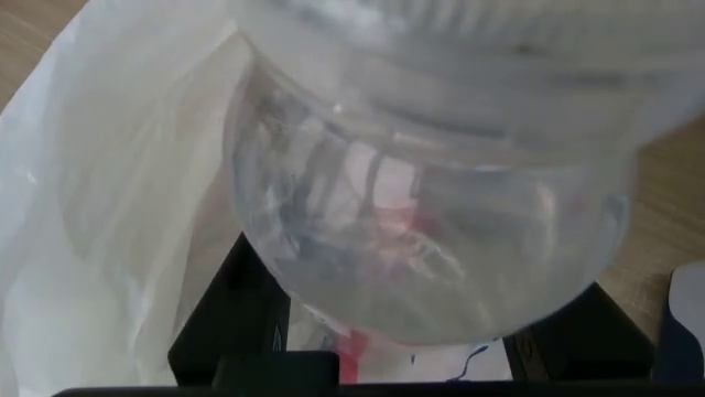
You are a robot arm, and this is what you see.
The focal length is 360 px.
**Report the depth value at the spot at (659, 267).**
18.1 cm.

**Report the depth value at the spot at (649, 205).**
19.6 cm.

**Report the depth value at the spot at (644, 280).**
17.9 cm.

**Report the depth value at the spot at (682, 261).**
18.0 cm.

**Report the depth value at the spot at (647, 265).**
18.2 cm.

